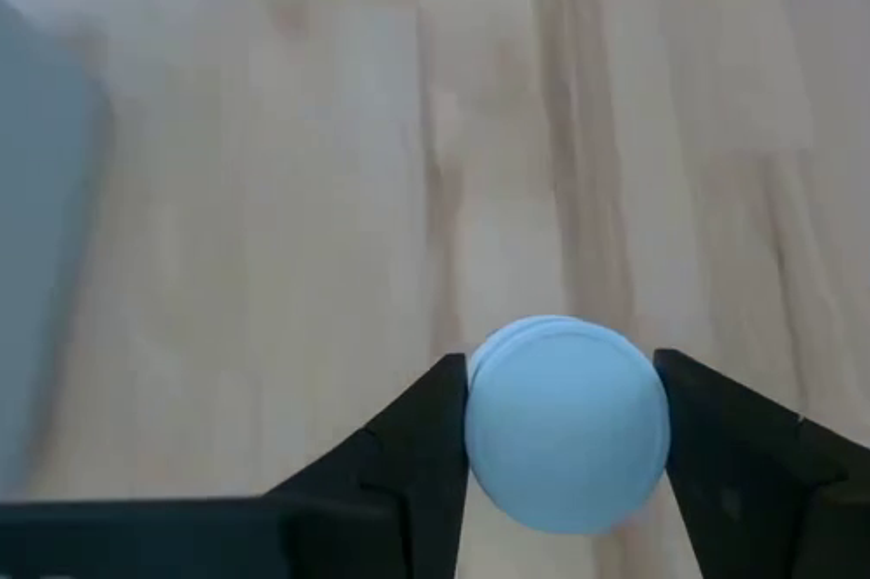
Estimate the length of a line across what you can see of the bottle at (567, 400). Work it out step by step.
Physical span ≈ 3.6 cm
Edges: (567, 317), (567, 532)
Span in the image = 532 - 317 = 215 px
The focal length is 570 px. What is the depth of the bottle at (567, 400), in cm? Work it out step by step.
Distance from the camera = focal length · physical span / span in the image = 570 · 3.6 / 215 = 9.5 cm
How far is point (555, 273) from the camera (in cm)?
19.5
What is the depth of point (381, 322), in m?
0.197
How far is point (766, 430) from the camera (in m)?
0.071
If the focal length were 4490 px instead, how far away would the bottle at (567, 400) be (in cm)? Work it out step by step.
Distance from the camera = focal length · physical span / span in the image = 4490 · 3.6 / 215 = 75.2 cm
